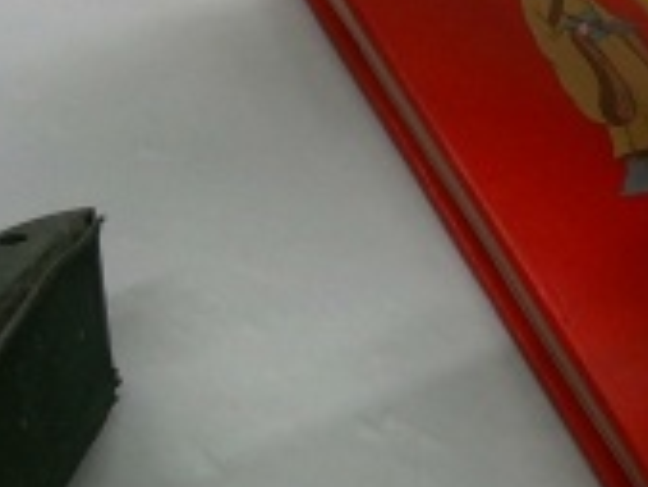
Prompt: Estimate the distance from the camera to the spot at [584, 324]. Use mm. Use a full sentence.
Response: The z-distance from the camera to the spot at [584, 324] is 102 mm.

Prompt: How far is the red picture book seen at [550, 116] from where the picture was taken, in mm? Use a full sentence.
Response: The estimated depth of the red picture book seen at [550, 116] from the camera is 114 mm.

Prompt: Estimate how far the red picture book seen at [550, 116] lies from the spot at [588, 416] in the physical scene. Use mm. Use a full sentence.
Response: The actual distance between the spot at [588, 416] and the red picture book seen at [550, 116] is close to 40 mm.

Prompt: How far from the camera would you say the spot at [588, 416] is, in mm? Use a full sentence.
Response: The camera sees the spot at [588, 416] at a depth of 104 mm.

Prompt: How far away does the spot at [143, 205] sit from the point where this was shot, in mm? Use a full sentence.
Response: The spot at [143, 205] is at a depth of 115 mm.

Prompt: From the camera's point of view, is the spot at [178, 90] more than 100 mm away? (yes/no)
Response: yes

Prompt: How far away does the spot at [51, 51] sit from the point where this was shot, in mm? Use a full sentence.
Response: The spot at [51, 51] sits 124 mm from the camera.

